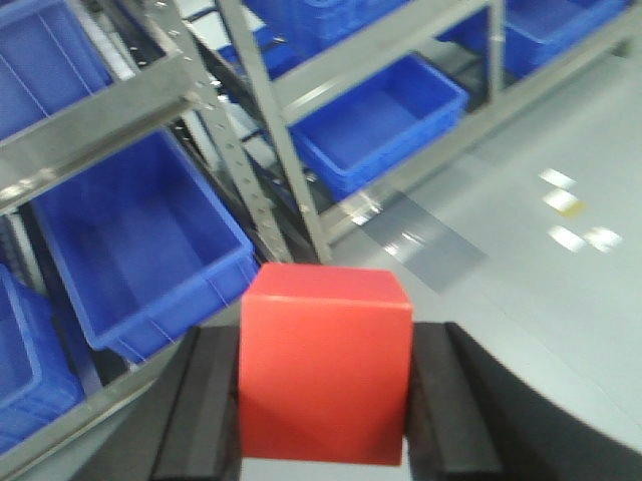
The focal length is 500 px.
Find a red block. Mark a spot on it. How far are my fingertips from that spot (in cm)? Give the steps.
Where the fingertips would meet: at (320, 348), depth: about 12.0 cm
Red block: at (324, 371), depth: about 9.9 cm
Forward = object depth - fingertip depth = 9.9 - 12.0 = -2.1 cm
Right of the fingertips: about 0.1 cm
Down from the fingertips: about -0.1 cm
Total distance = sqrt(forward^2 + right^2 + down^2) = sqrt((-2.1)^2 + 0.1^2 + (-0.1)^2) = 2.1 cm
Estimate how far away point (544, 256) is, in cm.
105.4
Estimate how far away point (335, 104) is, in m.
1.67
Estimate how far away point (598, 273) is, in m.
1.05
